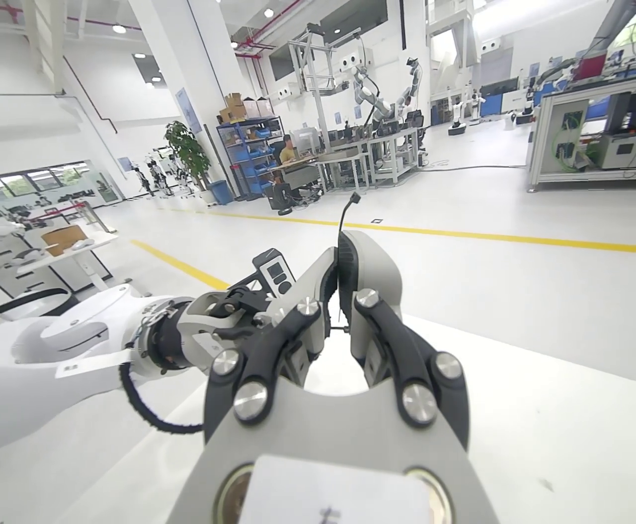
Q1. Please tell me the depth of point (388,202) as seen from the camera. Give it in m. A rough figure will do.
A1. 3.18

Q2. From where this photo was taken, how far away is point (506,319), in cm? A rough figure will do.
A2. 121

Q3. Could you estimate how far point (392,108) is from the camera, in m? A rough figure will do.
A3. 3.71

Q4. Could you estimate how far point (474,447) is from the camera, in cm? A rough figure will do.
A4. 28

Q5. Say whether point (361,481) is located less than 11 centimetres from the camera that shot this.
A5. Yes

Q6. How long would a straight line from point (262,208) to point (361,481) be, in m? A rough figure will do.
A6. 4.56

